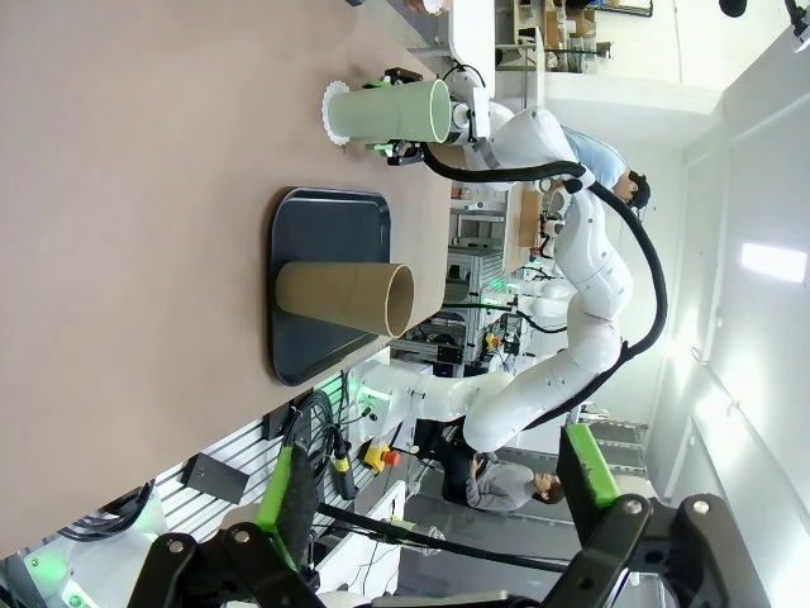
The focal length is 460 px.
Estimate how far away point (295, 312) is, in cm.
56.0
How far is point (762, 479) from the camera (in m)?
2.33
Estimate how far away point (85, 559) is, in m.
0.41
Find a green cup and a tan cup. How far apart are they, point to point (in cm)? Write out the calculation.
Green cup: pixel (411, 110), depth ≈ 55.1 cm
Tan cup: pixel (361, 297), depth ≈ 50.1 cm
Difference across the image ≈ 24.8 cm
Depth difference = 55.1 - 50.1 = 5.0 cm
Distance = √(difference across the image² + depth difference²) = √(24.8² + 5.0²) = 25.3 cm
